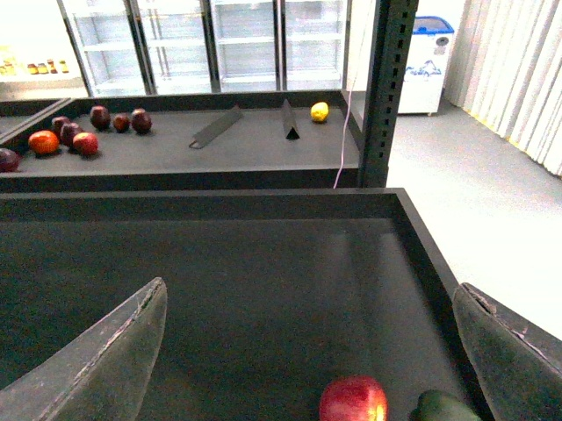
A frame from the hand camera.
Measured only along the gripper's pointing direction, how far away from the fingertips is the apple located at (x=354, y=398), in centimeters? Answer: The remaining forward travel before the fingers are even with the apple located at (x=354, y=398) is 16.9 cm.
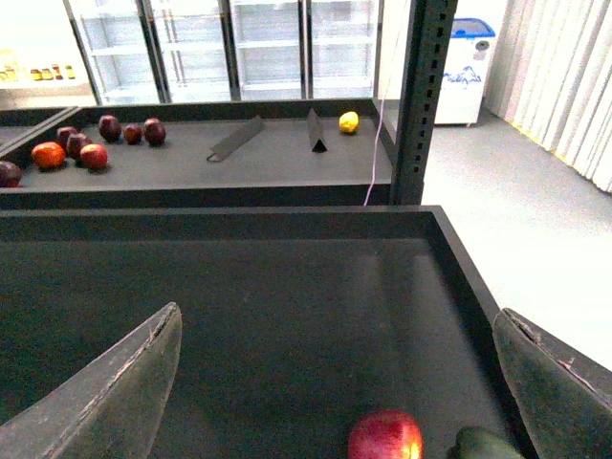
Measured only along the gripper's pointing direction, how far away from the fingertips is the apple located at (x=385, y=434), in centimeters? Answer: The remaining forward travel before the fingers are even with the apple located at (x=385, y=434) is 16.9 cm.
